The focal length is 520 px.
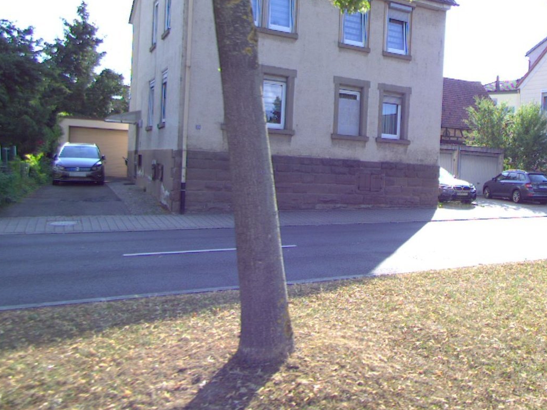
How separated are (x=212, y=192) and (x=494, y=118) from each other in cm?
1935

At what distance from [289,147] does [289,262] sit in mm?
8624

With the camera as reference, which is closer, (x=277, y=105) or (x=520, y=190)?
(x=277, y=105)

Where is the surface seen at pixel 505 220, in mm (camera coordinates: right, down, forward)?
(6929, 466, 14747)

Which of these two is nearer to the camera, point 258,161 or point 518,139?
point 258,161

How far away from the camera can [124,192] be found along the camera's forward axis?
18.3 m

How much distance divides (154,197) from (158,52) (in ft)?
14.9

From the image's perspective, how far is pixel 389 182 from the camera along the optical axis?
1762 centimetres

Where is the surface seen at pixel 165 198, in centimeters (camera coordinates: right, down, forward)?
(-299, -20, 1554)

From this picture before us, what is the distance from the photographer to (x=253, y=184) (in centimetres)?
324

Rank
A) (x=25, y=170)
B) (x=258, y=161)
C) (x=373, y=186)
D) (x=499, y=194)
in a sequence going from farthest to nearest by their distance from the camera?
(x=499, y=194) > (x=25, y=170) > (x=373, y=186) > (x=258, y=161)

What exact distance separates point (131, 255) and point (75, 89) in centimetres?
3524

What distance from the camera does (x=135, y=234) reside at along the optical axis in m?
11.2

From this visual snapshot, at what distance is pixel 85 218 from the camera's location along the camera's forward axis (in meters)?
13.2

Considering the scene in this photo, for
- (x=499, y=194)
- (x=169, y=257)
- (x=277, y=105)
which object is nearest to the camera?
(x=169, y=257)

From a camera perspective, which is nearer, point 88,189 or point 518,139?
point 88,189

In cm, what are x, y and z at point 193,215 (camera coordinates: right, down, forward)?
(-203, 24, 1421)

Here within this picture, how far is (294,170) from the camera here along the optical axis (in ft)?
53.2

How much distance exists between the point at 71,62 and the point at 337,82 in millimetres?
31450

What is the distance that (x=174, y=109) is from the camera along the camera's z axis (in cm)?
1481

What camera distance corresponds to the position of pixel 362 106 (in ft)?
55.6

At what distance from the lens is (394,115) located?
17.7m

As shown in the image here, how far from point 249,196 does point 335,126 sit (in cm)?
1405
